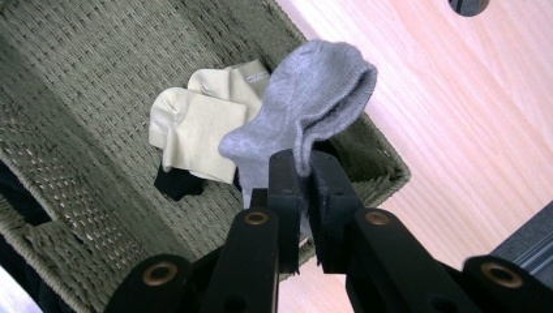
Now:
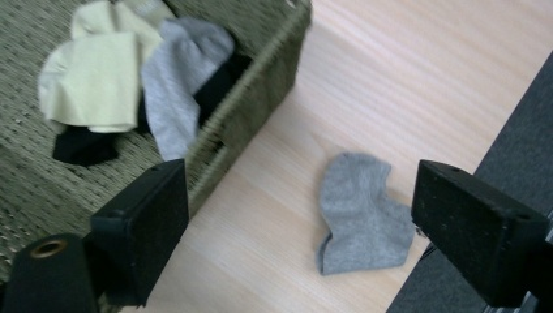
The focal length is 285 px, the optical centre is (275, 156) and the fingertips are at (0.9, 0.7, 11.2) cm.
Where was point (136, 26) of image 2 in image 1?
[245, 95]
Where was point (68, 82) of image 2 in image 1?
[183, 133]
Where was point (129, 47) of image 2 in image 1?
[240, 118]
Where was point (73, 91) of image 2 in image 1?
[185, 141]
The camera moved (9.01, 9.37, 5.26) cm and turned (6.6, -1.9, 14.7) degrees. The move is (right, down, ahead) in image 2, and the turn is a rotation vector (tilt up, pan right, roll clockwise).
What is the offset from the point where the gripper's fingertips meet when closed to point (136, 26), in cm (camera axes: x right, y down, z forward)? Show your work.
Match in image 1: (245, 95)
Lens distortion: small
Corrected for the turn = (245, 95) rotated by (-6.6, 1.9, -14.7) degrees = (245, 137)
Parallax in y = 137 - 26 = 111 px
Pixels from centre = 137 - 156 = -19 px
Depth = (focal length * move down - pixels from centre * move ahead) / parallax = (285 * 9.37 - (-19) * 5.26) / 111 = (2670.45 - (-99.94)) / 111 = 2770.39 / 111 = 25.0 cm
Right of the camera ~ -12.4 cm
Down from the camera ~ -11.5 cm
Offset = (right, down, depth) - fingertips = (-12.4, -11.5, 25.0) - (0.9, 0.7, 11.2) = (-13.3, -12.2, 13.8) cm
Between the fingers? no
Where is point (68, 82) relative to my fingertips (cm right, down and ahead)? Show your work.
Match in image 1: (183, 133)
Lens distortion: small
Corrected for the turn = (183, 133) rotated by (-6.6, 1.9, -14.7) degrees = (194, 188)
Parallax in x = 194 - 68 = 126 px
Pixels from centre = 194 - 275 = -81 px
Depth = (focal length * move right - pixels from centre * move ahead) / parallax = (285 * 9.01 - (-81) * 5.26) / 126 = (2567.85 - (-426.06)) / 126 = 2993.91 / 126 = 23.8 cm
Right of the camera ~ -17.6 cm
Down from the camera ~ -6.2 cm
Offset = (right, down, depth) - fingertips = (-17.6, -6.2, 23.8) - (0.9, 0.7, 11.2) = (-18.5, -6.9, 12.6) cm
Between the fingers? no
